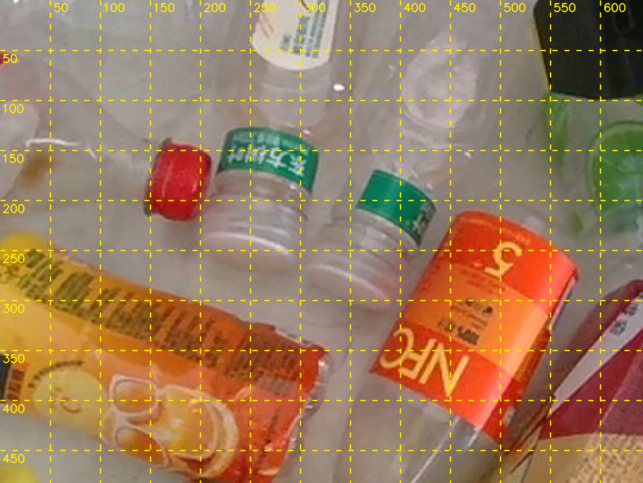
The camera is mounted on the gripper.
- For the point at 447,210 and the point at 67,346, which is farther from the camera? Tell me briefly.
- Probably the point at 447,210.
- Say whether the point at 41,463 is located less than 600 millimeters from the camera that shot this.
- Yep.
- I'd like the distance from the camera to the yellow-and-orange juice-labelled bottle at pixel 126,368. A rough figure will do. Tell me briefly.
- 281 millimeters.
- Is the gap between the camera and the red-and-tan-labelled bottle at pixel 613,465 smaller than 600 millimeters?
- Yep.
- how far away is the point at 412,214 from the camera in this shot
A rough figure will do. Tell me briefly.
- Depth: 321 millimeters.
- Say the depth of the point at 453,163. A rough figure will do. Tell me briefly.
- I'd say 336 millimeters.
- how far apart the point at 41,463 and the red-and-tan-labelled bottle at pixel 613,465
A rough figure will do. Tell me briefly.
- The distance is about 216 millimeters.
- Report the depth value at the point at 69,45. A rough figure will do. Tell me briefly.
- 337 millimeters or so.
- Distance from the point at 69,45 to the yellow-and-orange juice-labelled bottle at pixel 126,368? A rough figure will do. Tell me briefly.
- Around 139 millimeters, point to point.
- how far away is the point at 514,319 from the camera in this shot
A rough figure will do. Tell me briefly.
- 293 millimeters or so.
